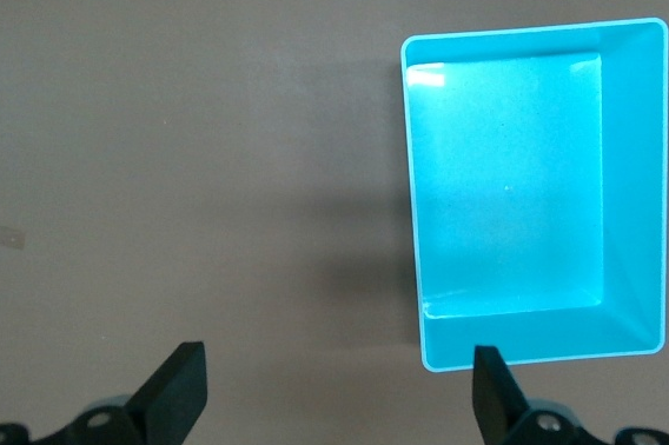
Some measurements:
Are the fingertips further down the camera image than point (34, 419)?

No.

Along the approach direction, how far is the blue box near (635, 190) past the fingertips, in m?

0.307 m or so.

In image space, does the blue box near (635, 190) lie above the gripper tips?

Yes.

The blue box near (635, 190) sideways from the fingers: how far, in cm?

Roughly 28.4 cm right for the blue box near (635, 190).

